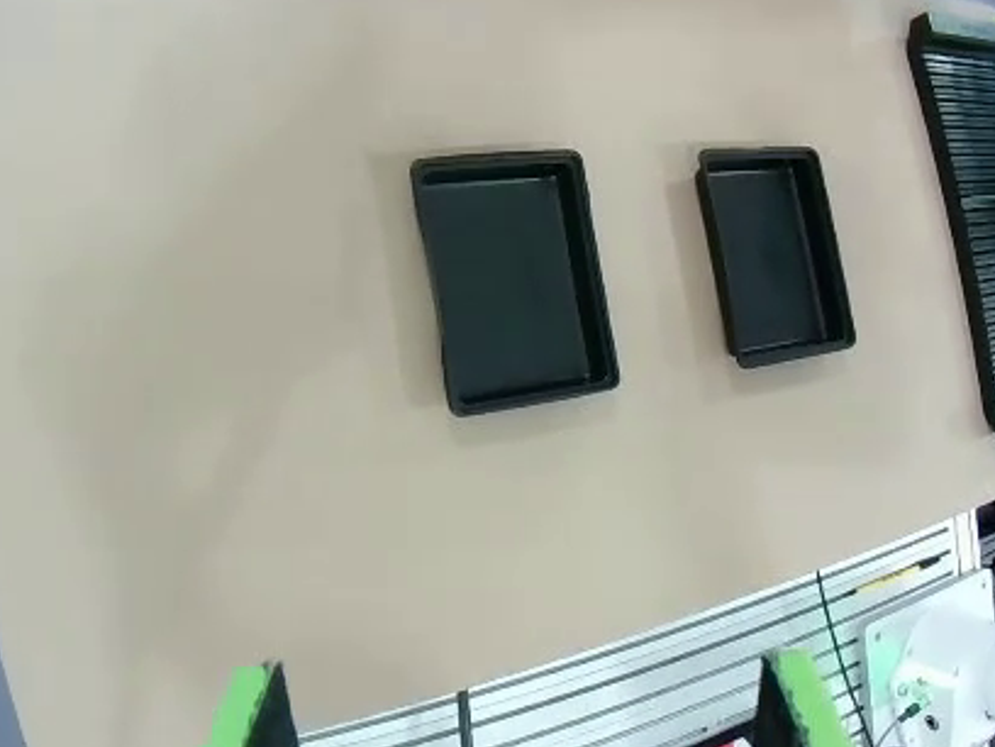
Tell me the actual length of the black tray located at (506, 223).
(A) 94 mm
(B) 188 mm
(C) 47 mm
B
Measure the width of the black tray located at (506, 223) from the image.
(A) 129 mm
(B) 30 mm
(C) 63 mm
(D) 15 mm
A
